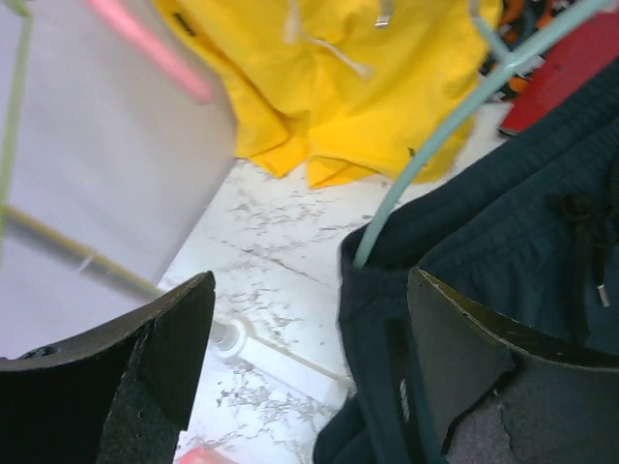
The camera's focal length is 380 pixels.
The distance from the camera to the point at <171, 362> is 10.4 cm.
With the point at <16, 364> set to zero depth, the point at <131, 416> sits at 2.1 cm.
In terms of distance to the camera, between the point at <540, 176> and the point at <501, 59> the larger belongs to the point at <540, 176>.
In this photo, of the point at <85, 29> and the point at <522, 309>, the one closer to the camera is the point at <522, 309>.
